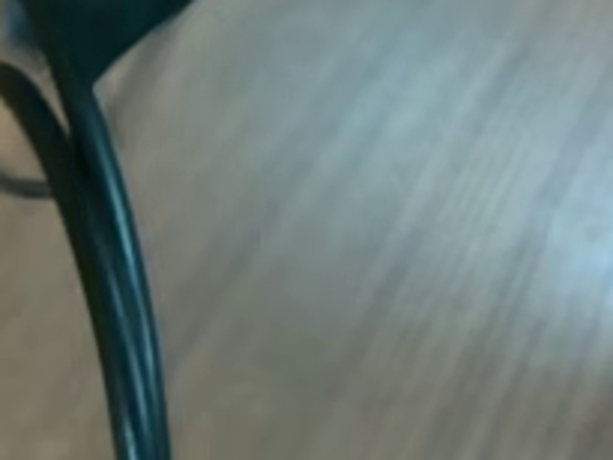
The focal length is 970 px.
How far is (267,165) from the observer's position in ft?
1.051

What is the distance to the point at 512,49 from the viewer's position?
36.4 cm

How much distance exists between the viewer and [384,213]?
12.89 inches

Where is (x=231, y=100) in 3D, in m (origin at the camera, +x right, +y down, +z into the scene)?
(-0.026, -0.044, 0.324)

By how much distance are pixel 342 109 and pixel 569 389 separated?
0.384 feet

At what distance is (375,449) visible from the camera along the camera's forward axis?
30.2 cm

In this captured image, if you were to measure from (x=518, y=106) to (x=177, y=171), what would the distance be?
12.7cm

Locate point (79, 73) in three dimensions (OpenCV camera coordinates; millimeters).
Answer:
(-28, -20, 118)

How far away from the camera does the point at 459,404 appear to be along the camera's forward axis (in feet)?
1.032

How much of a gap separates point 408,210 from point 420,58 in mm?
59

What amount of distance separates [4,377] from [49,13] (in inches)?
7.05

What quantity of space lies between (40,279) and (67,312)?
13 mm

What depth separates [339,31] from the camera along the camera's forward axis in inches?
13.58

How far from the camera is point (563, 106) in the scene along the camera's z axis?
363 mm

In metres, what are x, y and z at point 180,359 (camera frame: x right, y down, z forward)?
(-0.038, 0.039, 0.292)

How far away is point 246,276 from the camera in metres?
0.306

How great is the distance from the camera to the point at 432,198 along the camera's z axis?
0.334 metres
